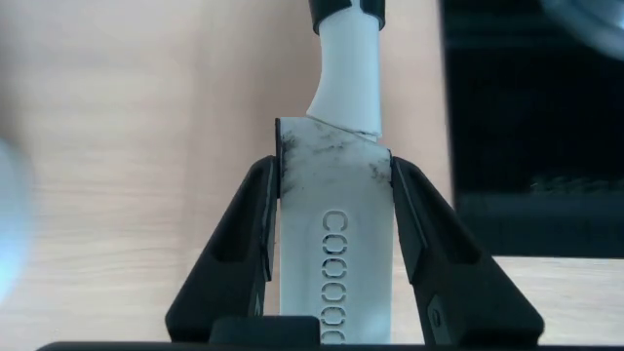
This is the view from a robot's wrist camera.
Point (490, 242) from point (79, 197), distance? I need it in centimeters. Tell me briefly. The straight-line distance between point (490, 242) and point (79, 197) is 33.0 centimeters.
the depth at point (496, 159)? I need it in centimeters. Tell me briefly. In this image, the depth of point (496, 159) is roughly 24.7 centimeters.
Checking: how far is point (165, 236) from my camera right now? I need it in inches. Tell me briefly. In this image, the depth of point (165, 236) is roughly 10.0 inches.
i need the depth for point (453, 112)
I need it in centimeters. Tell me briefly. Point (453, 112) lies at roughly 25.8 centimeters from the camera.
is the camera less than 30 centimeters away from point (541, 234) Yes
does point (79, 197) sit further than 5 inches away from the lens Yes
